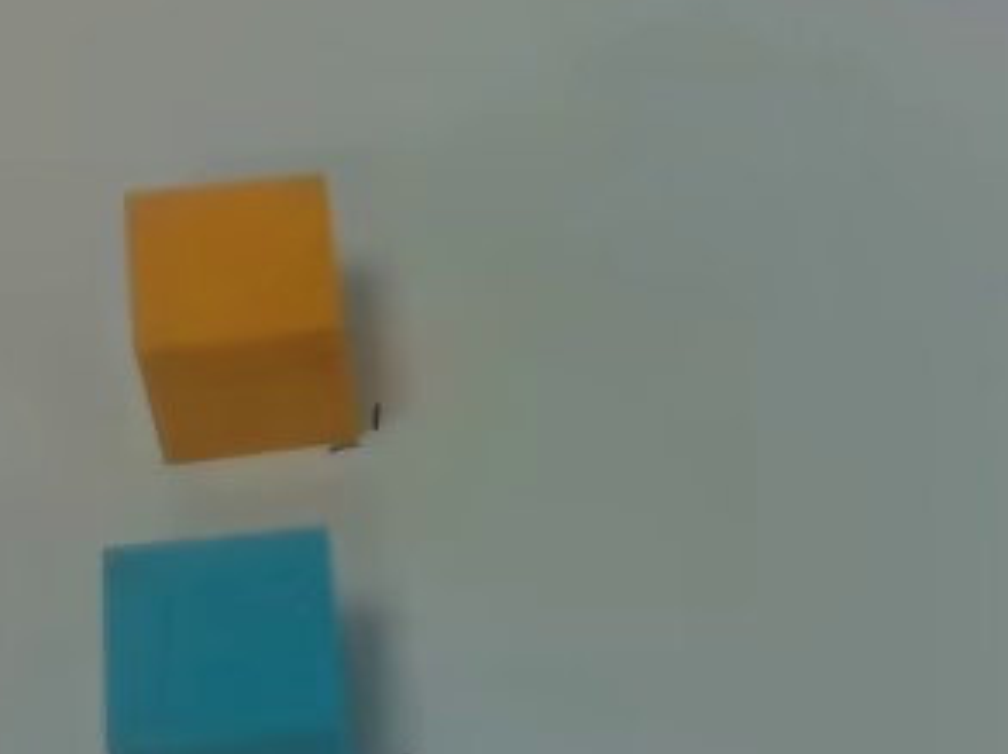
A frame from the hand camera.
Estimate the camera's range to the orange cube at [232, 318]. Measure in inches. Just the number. 16
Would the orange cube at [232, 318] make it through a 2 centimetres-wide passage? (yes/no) No.
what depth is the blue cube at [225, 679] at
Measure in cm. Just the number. 36
